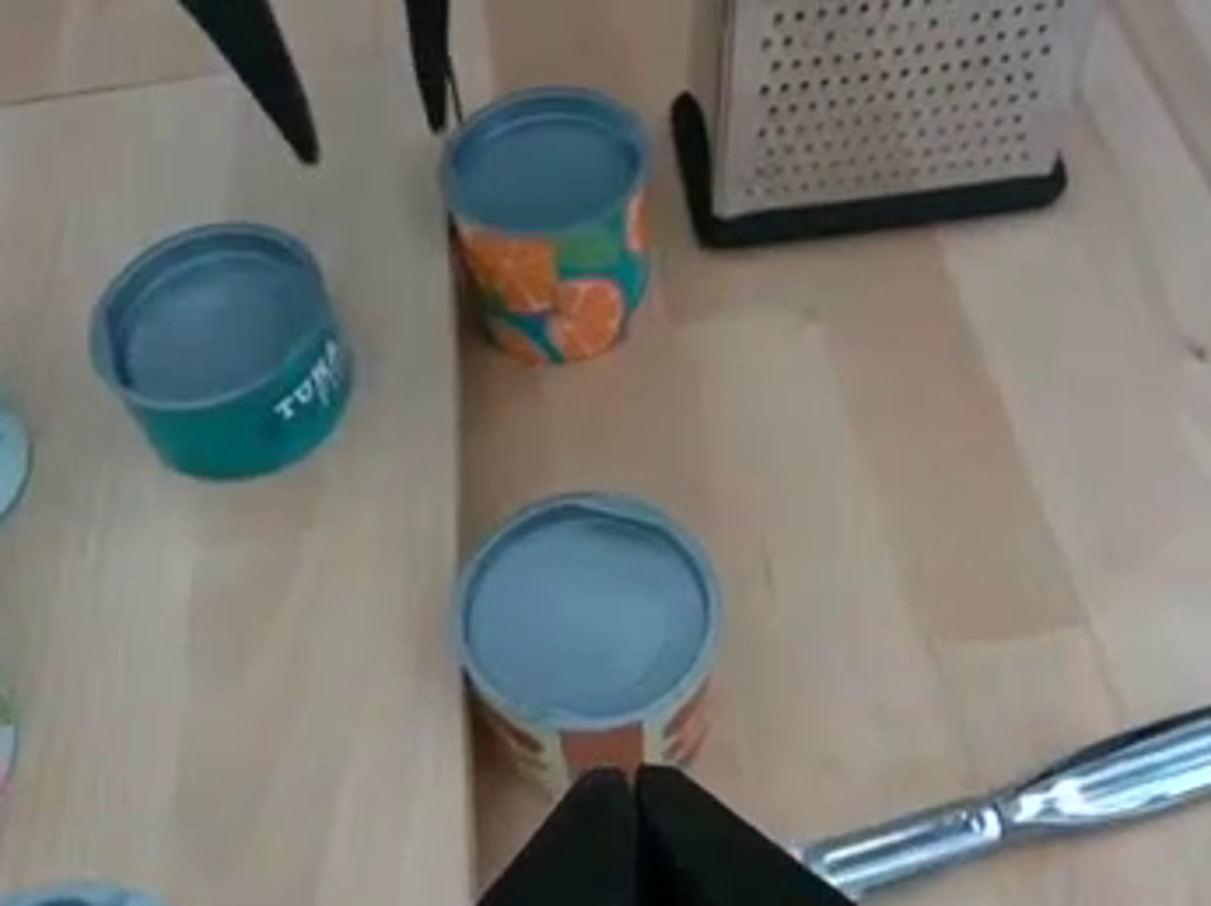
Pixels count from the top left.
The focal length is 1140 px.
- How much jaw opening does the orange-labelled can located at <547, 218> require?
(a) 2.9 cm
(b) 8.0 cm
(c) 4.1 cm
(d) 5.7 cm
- (d) 5.7 cm
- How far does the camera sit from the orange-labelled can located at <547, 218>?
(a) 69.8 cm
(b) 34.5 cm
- (b) 34.5 cm
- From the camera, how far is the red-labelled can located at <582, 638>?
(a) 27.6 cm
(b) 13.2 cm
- (a) 27.6 cm
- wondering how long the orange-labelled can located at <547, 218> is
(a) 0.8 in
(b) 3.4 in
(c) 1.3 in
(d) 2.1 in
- (b) 3.4 in
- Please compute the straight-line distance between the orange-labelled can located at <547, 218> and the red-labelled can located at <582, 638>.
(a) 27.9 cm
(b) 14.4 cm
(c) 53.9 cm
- (b) 14.4 cm
